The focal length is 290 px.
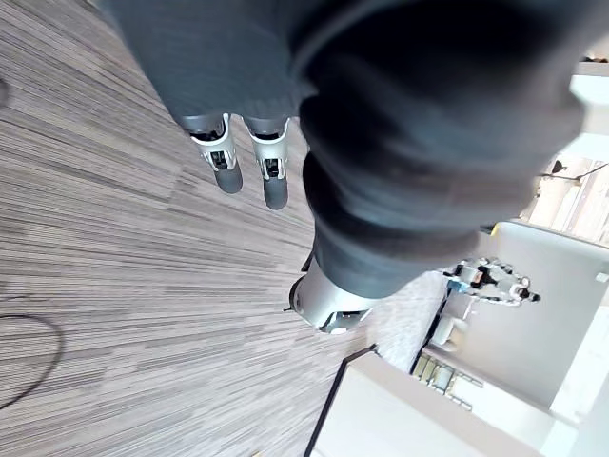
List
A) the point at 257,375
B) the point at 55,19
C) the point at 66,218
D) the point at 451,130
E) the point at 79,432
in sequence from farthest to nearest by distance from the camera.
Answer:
the point at 257,375
the point at 79,432
the point at 66,218
the point at 55,19
the point at 451,130

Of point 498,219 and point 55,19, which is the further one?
point 55,19

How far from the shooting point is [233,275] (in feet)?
3.21

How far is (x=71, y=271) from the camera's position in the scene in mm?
602

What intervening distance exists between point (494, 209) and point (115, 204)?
0.72 meters

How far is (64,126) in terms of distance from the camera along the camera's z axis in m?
0.51

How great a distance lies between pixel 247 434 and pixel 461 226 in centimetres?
175.3

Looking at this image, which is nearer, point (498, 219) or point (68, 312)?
point (498, 219)

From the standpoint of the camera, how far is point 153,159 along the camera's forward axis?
643 mm

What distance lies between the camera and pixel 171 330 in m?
0.86

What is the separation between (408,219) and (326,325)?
19.1 cm

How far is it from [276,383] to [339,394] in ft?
3.28

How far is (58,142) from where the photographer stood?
1.667 ft

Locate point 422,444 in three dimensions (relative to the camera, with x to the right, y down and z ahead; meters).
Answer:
(0.740, 1.382, 1.976)

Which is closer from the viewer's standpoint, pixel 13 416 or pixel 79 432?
pixel 13 416

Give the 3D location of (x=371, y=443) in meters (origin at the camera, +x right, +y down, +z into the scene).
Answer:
(0.430, 1.487, 2.136)

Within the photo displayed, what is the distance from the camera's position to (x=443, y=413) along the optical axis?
2.07 meters

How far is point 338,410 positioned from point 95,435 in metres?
1.88

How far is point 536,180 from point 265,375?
1514 millimetres

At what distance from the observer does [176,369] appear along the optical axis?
0.93m

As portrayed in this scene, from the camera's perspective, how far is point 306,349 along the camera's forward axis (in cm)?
167.0

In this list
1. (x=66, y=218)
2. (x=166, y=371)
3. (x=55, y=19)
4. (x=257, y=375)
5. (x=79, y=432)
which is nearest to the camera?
(x=55, y=19)

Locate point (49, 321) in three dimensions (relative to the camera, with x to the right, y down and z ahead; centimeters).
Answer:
(-55.3, 16.8, 60.3)
